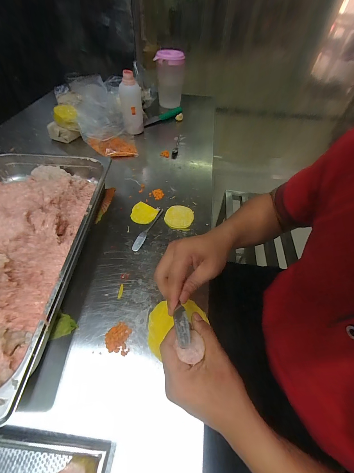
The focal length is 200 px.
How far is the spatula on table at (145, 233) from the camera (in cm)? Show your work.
Edge pixels: (160, 209), (134, 252)
Actual size ≈ 12.0 cm
Apparent size = √((160 − 134)² + (252 − 209)²) = 50 px
Depth = focal length × actual size / apparent size = 200 × 12.0 / 50 = 48.0 cm
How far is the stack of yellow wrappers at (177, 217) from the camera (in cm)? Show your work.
Edge pixels: (163, 217), (194, 217)
Actual size ≈ 7.6 cm
Apparent size = 194 − 163 = 31 px
Depth = focal length × actual size / apparent size = 200 × 7.6 / 31 = 49.0 cm
